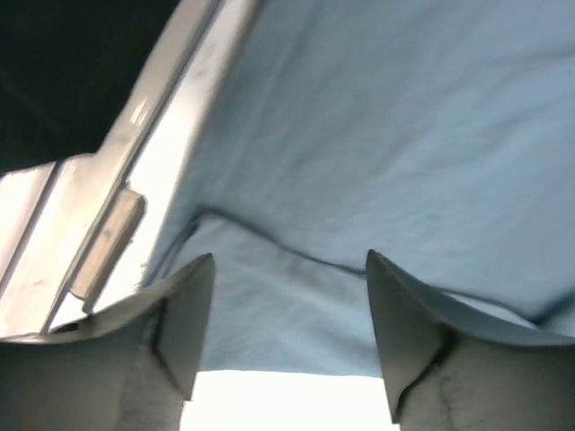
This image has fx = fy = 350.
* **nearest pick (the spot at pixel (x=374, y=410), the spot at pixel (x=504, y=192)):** The spot at pixel (x=504, y=192).
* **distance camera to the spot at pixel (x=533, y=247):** 329 millimetres.
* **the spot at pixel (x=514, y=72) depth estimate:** 228 millimetres.
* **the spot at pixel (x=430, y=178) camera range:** 245 millimetres.
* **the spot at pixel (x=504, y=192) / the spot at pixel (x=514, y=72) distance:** 94 millimetres.
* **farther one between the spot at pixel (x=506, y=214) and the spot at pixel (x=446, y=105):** The spot at pixel (x=506, y=214).
